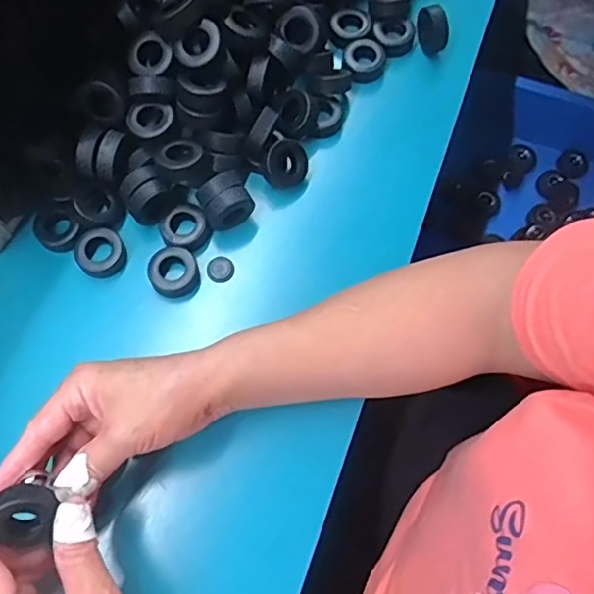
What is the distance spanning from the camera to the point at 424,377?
1.293ft

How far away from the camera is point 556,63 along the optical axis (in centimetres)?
84.5

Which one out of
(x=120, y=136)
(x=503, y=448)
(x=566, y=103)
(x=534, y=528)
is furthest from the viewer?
(x=566, y=103)

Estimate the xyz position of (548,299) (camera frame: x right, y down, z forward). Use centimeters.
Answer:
(14.0, 0.1, 34.1)

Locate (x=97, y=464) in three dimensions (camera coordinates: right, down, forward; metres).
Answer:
(-0.119, 0.099, 0.345)

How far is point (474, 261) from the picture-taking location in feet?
1.26

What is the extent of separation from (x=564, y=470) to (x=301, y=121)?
339 millimetres

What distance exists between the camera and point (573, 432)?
0.30 meters

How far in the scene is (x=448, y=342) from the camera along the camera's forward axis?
1.224 feet

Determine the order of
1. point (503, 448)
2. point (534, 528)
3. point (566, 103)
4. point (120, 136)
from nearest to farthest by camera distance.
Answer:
point (534, 528), point (503, 448), point (120, 136), point (566, 103)

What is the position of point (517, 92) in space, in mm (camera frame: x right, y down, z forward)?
(309, -289, 850)

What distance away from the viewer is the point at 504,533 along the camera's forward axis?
304 millimetres

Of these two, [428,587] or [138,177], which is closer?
[428,587]

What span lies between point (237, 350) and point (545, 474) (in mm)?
182

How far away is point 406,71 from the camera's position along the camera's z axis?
22.50 inches

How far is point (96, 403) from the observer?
35.1cm

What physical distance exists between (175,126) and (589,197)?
63.0 cm

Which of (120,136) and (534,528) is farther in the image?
(120,136)

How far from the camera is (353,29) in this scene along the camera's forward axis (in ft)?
1.85

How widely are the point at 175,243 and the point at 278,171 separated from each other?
0.10m

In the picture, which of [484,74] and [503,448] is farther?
[484,74]

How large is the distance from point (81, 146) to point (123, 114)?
41 mm

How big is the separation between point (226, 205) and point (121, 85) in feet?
0.44
